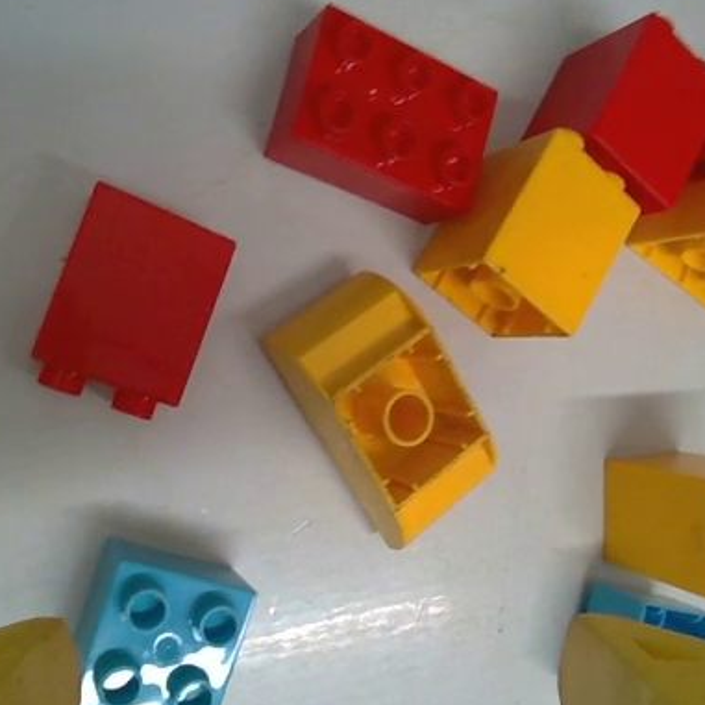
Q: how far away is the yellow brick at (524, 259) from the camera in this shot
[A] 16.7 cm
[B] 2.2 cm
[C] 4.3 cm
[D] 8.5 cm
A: [A]
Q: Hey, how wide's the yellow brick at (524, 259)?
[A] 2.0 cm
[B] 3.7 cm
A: [B]
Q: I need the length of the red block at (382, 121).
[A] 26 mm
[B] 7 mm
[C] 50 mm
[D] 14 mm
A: [C]
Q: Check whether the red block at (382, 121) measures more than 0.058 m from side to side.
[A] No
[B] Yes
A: [A]
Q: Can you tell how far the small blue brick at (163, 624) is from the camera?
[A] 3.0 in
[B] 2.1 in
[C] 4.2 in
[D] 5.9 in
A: [D]
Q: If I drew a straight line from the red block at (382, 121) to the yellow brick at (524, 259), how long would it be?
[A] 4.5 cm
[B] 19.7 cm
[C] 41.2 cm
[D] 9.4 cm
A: [A]
